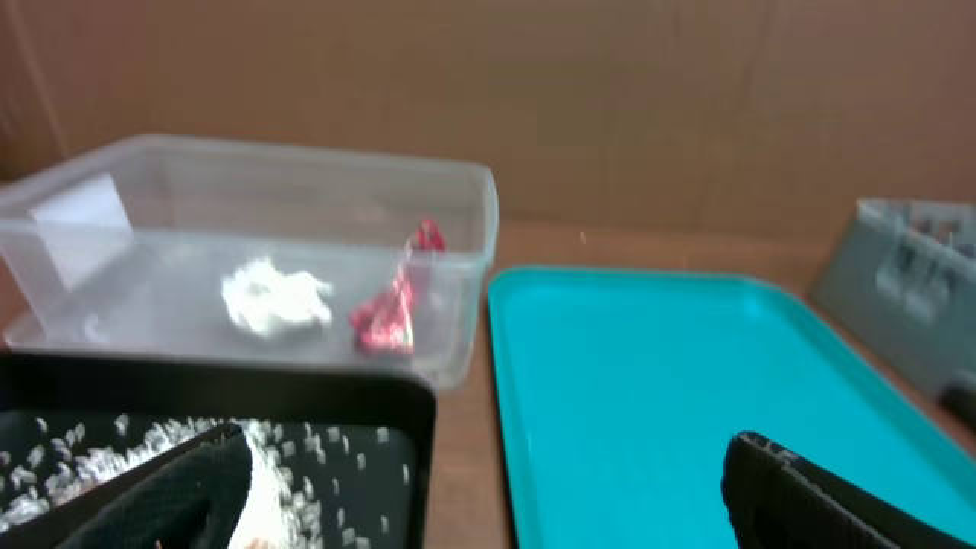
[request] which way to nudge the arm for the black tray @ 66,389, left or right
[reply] left
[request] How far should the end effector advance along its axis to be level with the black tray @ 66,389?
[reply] 15.8cm
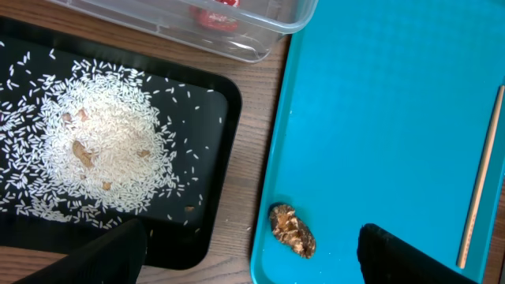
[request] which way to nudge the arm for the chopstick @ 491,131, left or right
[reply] right
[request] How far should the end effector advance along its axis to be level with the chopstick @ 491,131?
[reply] 23.0cm
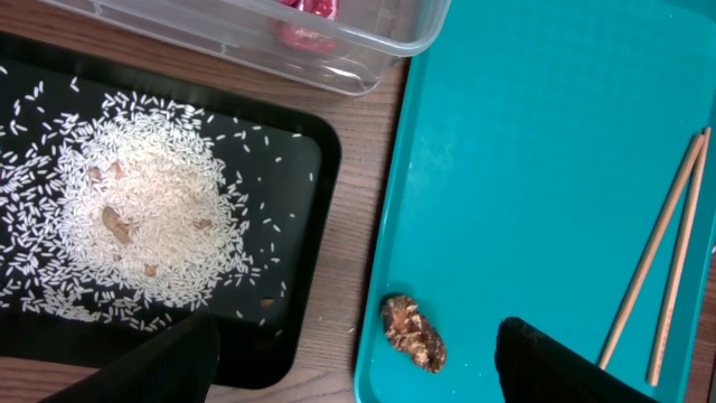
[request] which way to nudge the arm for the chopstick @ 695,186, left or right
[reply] right
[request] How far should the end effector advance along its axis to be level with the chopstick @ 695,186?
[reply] 23.2cm
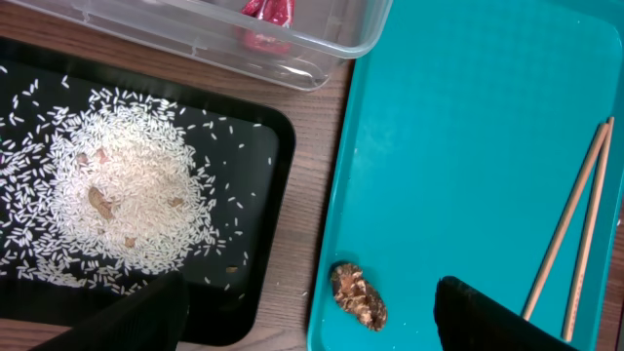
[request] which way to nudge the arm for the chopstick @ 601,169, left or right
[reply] right
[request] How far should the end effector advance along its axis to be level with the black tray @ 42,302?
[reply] 10.5cm
